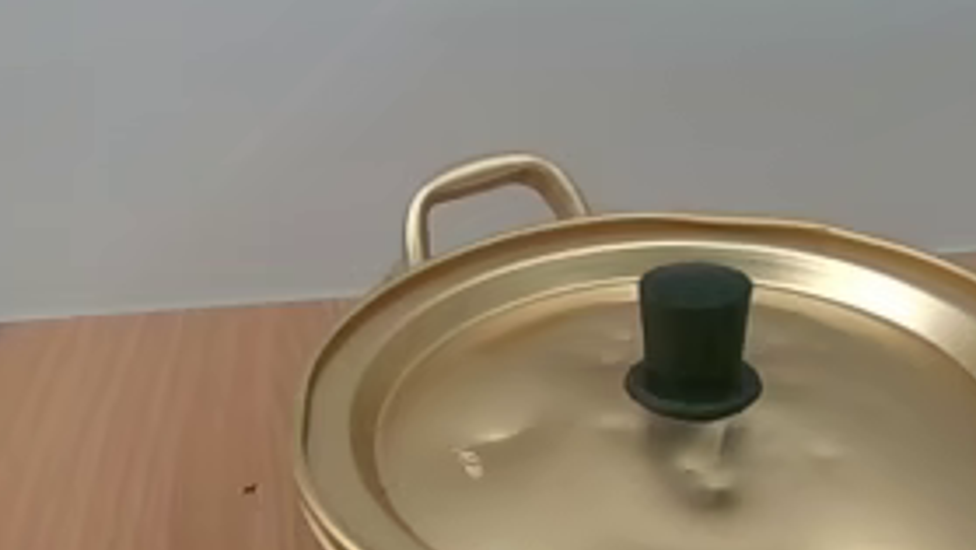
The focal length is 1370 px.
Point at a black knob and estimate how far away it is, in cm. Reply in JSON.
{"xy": [697, 373], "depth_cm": 27.2}
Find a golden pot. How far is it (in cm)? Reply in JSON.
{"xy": [704, 502], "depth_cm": 25.5}
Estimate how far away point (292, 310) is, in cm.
48.8
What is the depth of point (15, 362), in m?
0.468
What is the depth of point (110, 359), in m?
0.467
